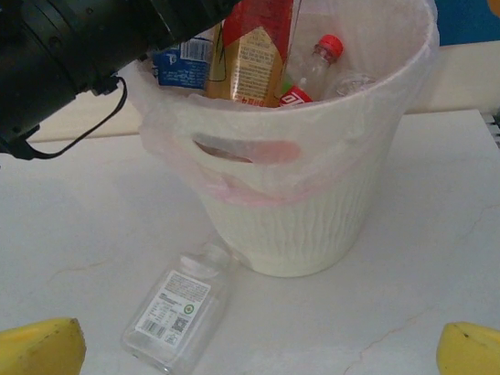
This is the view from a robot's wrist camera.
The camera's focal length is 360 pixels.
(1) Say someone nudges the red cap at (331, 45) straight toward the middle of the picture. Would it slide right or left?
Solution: left
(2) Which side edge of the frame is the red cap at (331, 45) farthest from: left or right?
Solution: left
